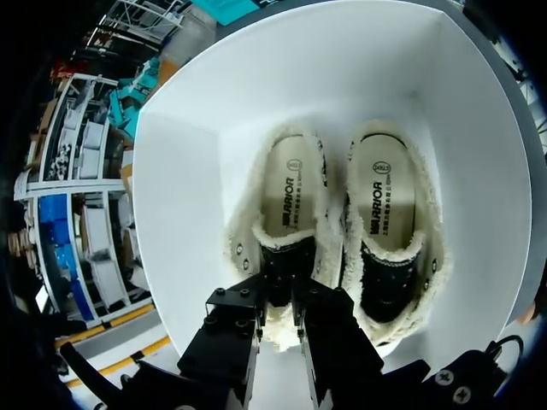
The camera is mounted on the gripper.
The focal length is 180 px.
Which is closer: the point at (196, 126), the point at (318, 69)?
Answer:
It's the point at (318, 69).
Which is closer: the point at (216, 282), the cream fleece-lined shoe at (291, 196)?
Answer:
It's the cream fleece-lined shoe at (291, 196).
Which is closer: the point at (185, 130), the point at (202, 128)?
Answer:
It's the point at (185, 130).
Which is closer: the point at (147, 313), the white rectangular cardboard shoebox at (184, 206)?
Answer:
It's the white rectangular cardboard shoebox at (184, 206).
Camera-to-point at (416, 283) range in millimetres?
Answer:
Roughly 104 mm.
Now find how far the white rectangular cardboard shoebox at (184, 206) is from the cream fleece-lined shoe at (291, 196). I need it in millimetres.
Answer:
Just about 126 mm.
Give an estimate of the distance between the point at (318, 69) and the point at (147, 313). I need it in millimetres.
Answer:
Looks like 2033 mm.
